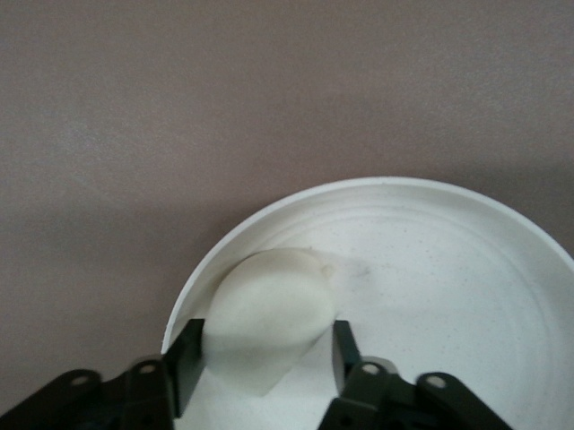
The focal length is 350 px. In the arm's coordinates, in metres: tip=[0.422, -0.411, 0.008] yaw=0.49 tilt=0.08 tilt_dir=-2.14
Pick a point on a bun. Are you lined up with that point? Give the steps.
Bun: pixel (268, 319)
Spot straight below the gripper: (267, 350)
Error right in the image ≈ 0.003 m
Error up in the image ≈ 0.025 m
Image right, in the arm's axes = (cos(yaw), sin(yaw)) = (cos(0.49), sin(0.49)) = (0.882, 0.471)
Image up, in the arm's axes = (-sin(yaw), cos(yaw)) = (-0.471, 0.882)
Move = error right × image right + error up × image up = 0.003 × (0.882, 0.471) + 0.025 × (-0.471, 0.882) = (-0.009, 0.023) m
Goal = tip + move = (0.422, -0.411) + (-0.009, 0.023) = (0.413, -0.388) m
Length of the move = √((-0.009)² + 0.023²) = 0.025 m
Lined up (within 0.02 m)? 0.025 ≥ 0.02, so no
